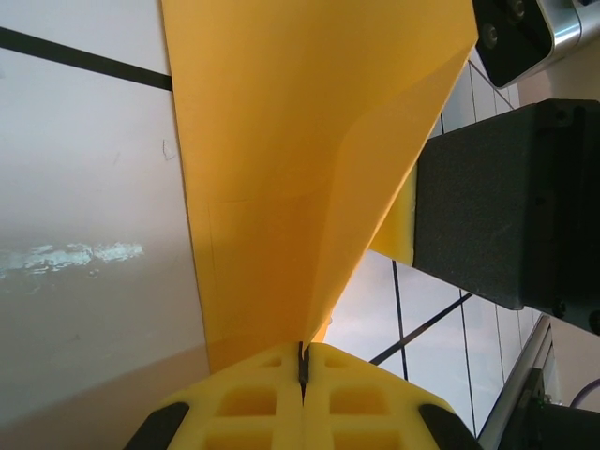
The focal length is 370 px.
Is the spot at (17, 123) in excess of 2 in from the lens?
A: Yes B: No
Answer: A
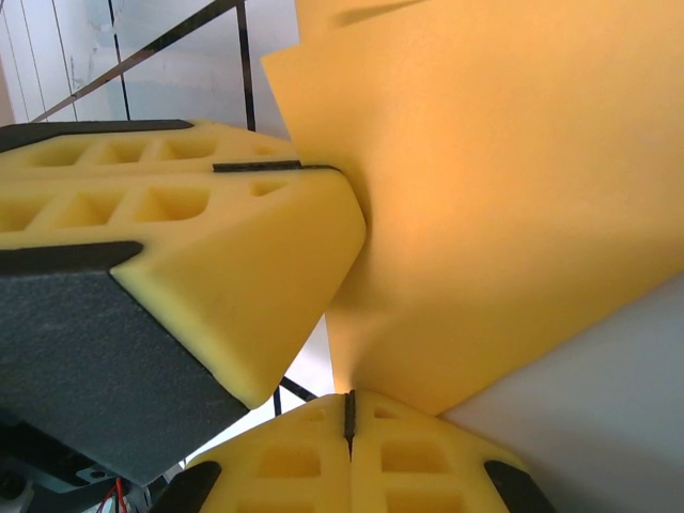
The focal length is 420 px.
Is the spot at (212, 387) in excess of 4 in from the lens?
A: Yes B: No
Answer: B
